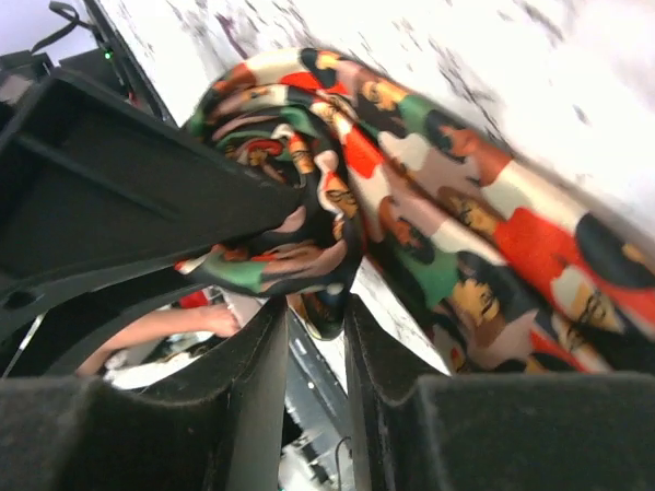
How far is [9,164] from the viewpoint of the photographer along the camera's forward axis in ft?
0.384

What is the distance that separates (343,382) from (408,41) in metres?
0.264

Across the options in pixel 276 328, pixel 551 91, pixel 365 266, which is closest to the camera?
pixel 551 91

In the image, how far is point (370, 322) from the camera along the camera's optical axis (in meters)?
0.112

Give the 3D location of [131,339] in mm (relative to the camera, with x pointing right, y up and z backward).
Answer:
(-415, -199, -909)

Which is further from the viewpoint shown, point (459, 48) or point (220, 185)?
point (220, 185)

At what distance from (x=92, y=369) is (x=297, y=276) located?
36.28 inches

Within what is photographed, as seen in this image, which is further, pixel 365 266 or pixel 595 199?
pixel 365 266

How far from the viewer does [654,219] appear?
0.063 meters

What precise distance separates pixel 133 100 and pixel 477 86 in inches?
19.84

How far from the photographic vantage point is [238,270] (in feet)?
0.398

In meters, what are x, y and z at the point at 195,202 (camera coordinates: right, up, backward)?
(-0.040, 0.013, -0.131)

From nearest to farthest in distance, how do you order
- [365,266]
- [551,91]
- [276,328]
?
[551,91], [276,328], [365,266]

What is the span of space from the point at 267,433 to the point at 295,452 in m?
0.979

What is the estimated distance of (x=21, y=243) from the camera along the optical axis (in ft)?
0.396

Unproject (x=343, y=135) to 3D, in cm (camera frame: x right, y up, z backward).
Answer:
(0.5, 3.1, -12.1)

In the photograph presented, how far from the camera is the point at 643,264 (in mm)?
67

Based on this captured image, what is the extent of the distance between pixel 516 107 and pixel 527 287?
0.035m

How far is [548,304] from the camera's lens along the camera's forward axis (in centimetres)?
8.3

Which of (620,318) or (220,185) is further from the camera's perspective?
(220,185)

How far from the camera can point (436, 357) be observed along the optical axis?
0.155 meters

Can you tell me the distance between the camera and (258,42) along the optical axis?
0.157 m

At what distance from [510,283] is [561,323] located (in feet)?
0.039
